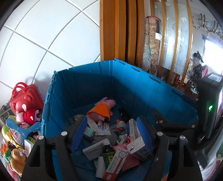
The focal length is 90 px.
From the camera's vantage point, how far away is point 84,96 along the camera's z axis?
0.553m

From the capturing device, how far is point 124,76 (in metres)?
0.484

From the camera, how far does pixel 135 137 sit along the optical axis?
0.316m

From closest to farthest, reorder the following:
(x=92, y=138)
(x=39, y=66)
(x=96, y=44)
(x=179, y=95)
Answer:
(x=179, y=95) → (x=92, y=138) → (x=39, y=66) → (x=96, y=44)

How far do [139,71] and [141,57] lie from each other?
23.17 inches

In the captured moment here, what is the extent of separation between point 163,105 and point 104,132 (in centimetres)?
28.4

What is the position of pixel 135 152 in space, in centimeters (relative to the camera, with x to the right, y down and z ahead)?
(7.9, 19.3, 22.9)

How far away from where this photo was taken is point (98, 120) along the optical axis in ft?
1.450

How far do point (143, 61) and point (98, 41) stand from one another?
0.566 meters

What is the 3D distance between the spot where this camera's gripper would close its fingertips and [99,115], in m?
0.321

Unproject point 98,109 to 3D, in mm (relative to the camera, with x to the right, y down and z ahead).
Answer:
(-70, 79, 460)

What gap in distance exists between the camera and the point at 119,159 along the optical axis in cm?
23.2

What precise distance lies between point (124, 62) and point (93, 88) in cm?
26.1

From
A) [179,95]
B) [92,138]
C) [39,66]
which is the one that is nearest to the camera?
[179,95]

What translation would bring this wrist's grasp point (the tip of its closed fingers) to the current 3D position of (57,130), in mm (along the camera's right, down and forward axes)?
(-140, 60, 49)

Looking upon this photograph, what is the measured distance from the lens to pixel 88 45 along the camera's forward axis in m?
0.614

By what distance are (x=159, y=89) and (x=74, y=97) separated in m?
0.479

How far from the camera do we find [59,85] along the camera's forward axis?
357mm

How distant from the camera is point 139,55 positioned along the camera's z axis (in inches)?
32.21

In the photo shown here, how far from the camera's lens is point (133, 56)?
781 millimetres

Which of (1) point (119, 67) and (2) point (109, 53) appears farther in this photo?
(2) point (109, 53)

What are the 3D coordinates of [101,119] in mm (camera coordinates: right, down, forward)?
(-51, 131, 431)

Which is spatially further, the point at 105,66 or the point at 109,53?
the point at 109,53

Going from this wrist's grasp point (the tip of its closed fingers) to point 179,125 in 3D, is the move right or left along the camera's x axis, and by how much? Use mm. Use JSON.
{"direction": "right", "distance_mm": 109}

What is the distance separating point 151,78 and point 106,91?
363 millimetres

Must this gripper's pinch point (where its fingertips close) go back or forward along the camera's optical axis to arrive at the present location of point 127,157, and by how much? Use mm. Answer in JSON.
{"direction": "forward", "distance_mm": 112}

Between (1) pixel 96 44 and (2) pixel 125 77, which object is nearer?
(2) pixel 125 77
